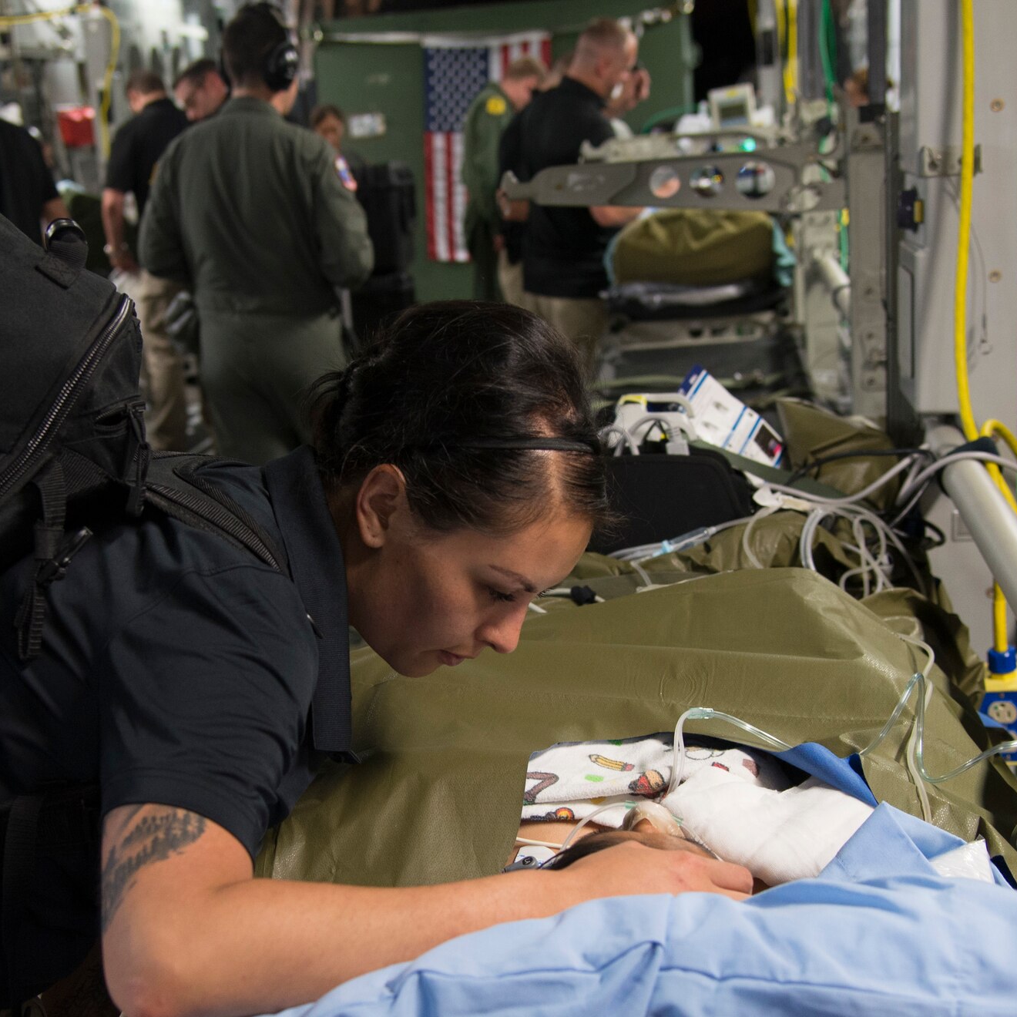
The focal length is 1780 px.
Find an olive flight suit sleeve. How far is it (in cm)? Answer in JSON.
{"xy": [338, 222], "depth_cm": 430.3}
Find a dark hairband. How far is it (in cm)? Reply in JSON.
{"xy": [531, 444], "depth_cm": 160.5}
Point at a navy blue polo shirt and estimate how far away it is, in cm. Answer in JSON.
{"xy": [109, 716], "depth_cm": 147.4}
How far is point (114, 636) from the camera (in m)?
1.506
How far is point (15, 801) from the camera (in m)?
1.588
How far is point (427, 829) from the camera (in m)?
1.767
